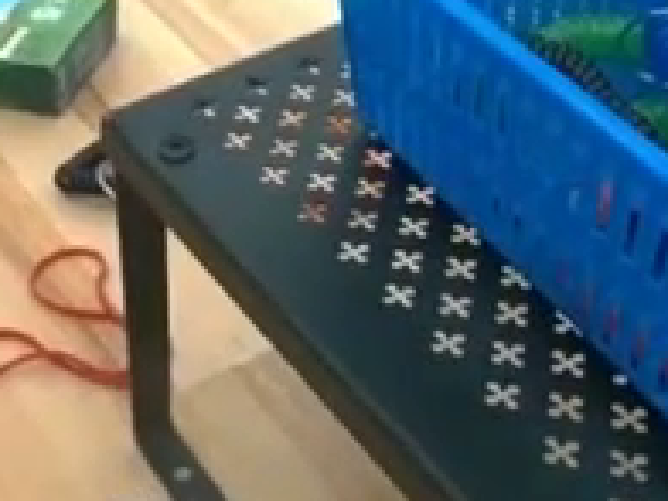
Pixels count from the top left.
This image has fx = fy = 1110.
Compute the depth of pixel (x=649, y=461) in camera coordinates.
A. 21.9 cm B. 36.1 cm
A
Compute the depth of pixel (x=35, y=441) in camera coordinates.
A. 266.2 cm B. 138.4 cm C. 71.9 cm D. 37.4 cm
D
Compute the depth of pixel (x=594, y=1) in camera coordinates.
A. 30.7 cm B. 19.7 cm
A
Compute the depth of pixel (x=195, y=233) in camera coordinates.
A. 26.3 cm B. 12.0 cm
A
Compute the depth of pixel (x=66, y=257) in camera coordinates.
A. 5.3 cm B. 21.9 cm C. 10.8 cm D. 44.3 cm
D
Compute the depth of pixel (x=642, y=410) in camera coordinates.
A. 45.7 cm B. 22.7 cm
B
